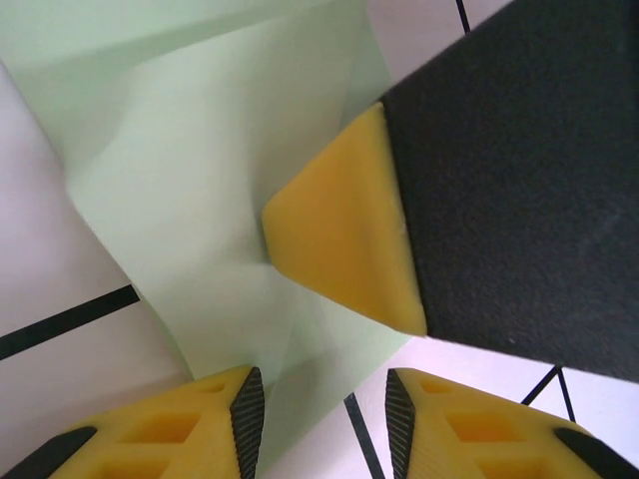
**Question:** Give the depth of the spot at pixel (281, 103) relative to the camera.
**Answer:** about 104mm

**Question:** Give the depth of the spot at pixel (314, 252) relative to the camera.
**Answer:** about 73mm

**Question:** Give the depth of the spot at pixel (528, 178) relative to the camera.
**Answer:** about 51mm

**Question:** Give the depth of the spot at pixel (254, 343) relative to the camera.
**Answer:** about 97mm

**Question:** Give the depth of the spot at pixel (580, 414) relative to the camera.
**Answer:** about 176mm

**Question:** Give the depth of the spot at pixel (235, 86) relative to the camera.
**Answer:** about 97mm

